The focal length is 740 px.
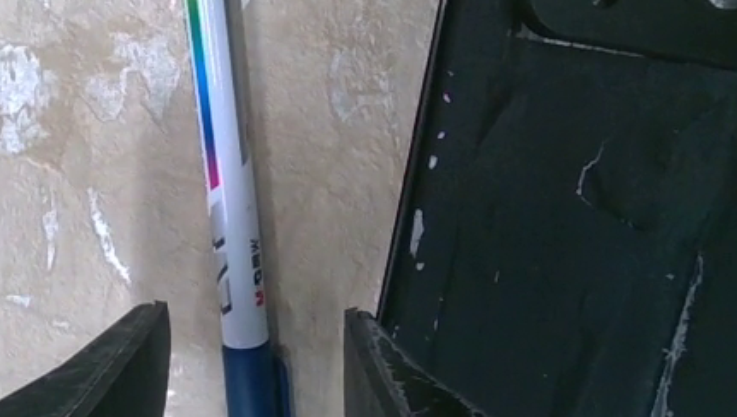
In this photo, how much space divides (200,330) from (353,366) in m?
0.06

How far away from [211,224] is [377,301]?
0.04 meters

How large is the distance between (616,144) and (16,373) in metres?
0.14

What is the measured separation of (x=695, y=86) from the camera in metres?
0.16

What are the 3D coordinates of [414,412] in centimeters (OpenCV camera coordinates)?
(0.6, 2.6, 9.3)

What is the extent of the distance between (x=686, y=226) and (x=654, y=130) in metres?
0.02

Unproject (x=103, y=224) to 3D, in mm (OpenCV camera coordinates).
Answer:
(-59, 4, 157)

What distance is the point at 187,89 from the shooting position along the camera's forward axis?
153mm

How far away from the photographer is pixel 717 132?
159mm

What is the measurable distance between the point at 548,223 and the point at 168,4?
0.09m

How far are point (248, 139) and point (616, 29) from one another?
0.08m

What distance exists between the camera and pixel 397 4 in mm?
153

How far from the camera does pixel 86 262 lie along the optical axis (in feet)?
0.52

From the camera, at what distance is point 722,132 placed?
0.16 metres

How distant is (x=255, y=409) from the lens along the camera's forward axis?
0.16m

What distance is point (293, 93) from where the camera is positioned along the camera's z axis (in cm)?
15.5

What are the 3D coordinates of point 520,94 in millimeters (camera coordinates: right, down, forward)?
(31, -24, 157)

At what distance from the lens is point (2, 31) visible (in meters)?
0.15

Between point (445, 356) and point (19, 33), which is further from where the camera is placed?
point (445, 356)
